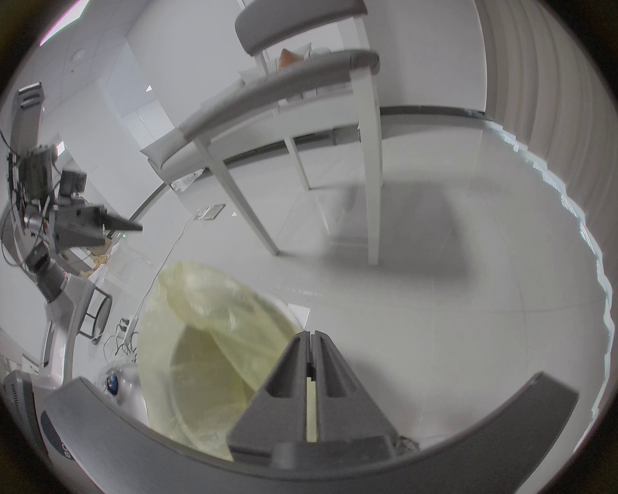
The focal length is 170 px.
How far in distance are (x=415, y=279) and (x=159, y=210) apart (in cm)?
260.7

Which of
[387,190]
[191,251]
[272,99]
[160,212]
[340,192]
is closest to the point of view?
[272,99]

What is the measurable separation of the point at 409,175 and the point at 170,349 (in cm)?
91.6

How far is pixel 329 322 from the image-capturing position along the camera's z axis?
38.6 cm

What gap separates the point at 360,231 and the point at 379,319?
27.9 cm

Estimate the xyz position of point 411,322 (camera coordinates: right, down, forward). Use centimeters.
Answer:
(23.2, 16.9, 32.0)

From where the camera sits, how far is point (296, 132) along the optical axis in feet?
0.740

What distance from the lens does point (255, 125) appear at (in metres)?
0.230

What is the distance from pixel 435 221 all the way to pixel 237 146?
0.581m

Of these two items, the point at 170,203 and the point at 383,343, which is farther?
the point at 170,203

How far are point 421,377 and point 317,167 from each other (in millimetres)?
988

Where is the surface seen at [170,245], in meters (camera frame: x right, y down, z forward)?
(-0.927, -0.014, 0.926)

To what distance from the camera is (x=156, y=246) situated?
1.020 meters

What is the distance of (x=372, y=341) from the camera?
32.7 cm

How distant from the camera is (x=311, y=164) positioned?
0.951 m

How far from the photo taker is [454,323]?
280 mm

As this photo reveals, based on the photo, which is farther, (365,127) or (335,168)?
(335,168)

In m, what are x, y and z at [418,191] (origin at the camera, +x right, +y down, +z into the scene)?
(0.423, -0.216, 0.554)

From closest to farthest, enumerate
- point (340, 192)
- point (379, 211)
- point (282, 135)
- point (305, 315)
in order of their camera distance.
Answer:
1. point (282, 135)
2. point (379, 211)
3. point (305, 315)
4. point (340, 192)

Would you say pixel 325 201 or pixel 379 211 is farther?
pixel 325 201

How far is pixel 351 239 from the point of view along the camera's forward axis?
20.44 inches

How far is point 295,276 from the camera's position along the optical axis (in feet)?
1.635

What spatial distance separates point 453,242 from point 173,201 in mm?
2458
